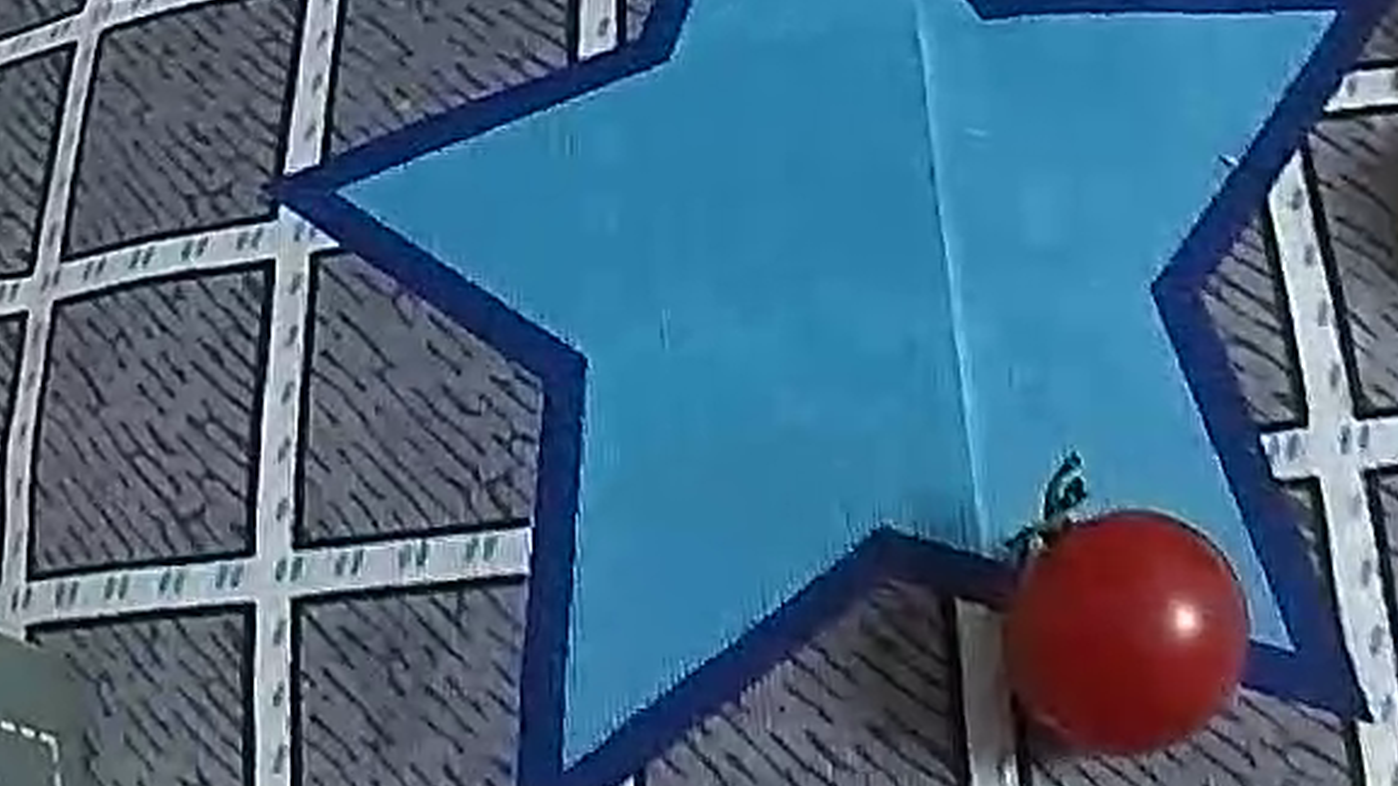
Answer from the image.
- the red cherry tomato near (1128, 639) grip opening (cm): 2.2
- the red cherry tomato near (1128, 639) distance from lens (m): 0.131
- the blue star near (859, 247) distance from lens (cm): 16.5
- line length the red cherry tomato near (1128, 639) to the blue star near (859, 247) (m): 0.057
